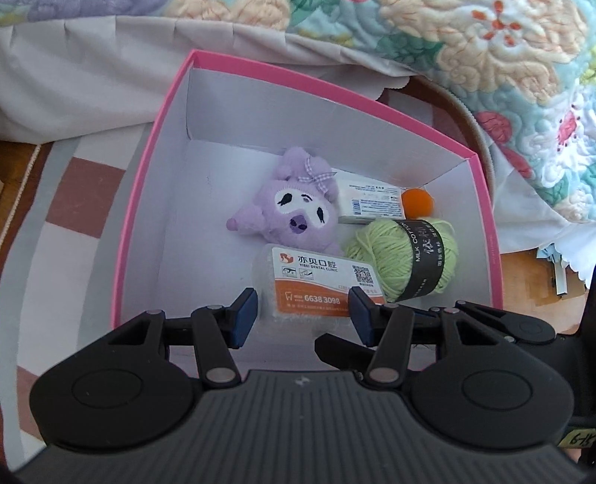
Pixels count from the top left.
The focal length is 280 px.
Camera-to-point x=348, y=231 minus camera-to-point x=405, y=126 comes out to 4.7 cm.
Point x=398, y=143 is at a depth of 24.5 cm.
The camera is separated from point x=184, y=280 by 20.9 cm.
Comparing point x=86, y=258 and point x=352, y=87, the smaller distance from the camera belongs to point x=86, y=258.
